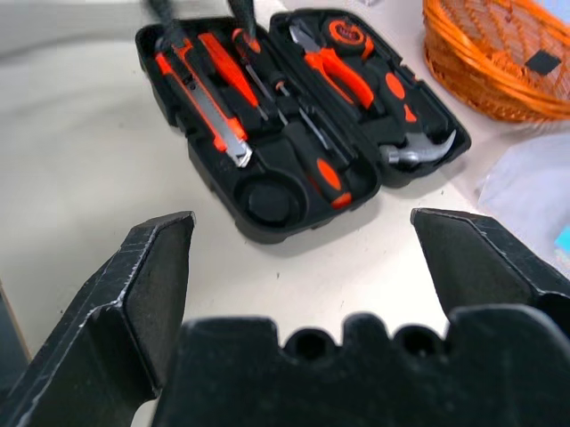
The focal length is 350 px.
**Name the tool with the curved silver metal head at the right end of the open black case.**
A claw hammer

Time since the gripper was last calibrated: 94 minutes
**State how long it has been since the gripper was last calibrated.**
94 minutes

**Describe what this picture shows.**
An open black tool case holding orange and black hand tools lies on a pale surface near an orange woven basket, with black gripper fingers in the foreground.

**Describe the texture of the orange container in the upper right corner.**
Woven, like wicker

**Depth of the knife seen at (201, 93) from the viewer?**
30.4 cm.

